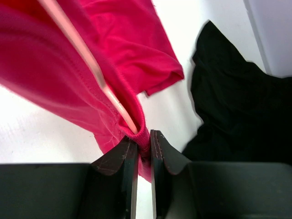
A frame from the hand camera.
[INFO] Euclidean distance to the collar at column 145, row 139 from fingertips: 42 millimetres
